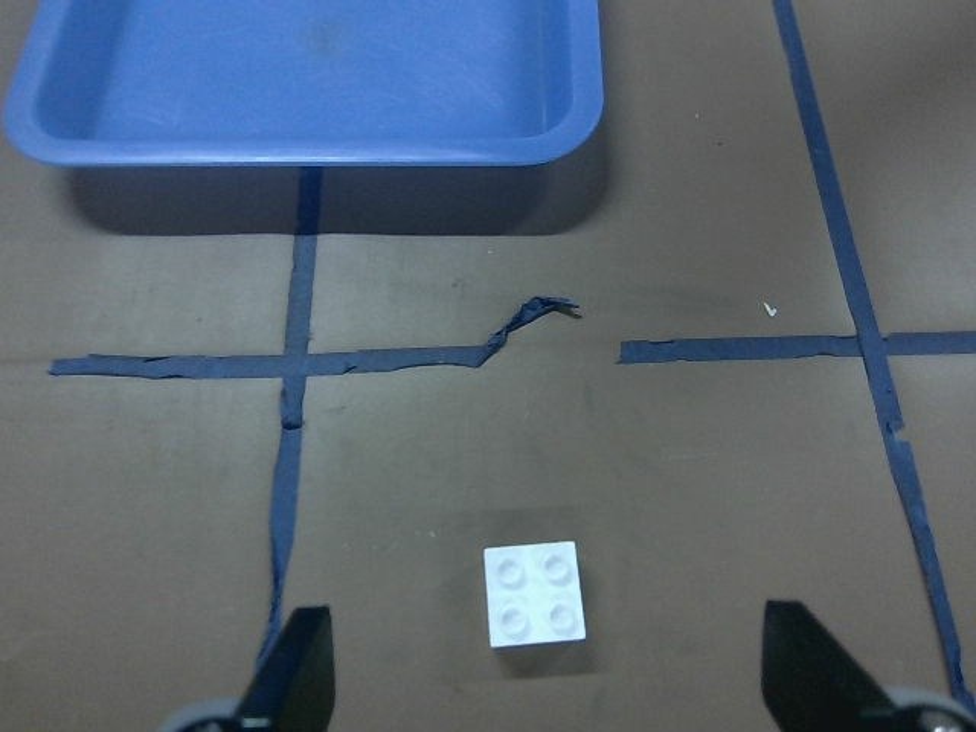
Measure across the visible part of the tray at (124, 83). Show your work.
True size ≈ 25.3 cm
Edges: (12, 83), (601, 83)
Apparent size = 601 − 12 = 589 px
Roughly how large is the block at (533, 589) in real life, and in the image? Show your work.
True size ≈ 3.0 cm
Edges: (529, 544), (538, 643)
Apparent size = √((538 − 529)² + (643 − 544)²) = 99 px
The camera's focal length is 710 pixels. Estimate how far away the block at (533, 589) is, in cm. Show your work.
Distance from the camera = focal length × true size / apparent size = 710 × 3.0 / 99 = 21.5 cm
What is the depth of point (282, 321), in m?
0.290
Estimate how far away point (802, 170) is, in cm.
32.1
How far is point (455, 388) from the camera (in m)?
0.278
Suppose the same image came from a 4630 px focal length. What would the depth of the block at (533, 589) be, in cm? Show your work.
Distance from the camera = focal length × true size / apparent size = 4630 × 3.0 / 99 = 140.3 cm
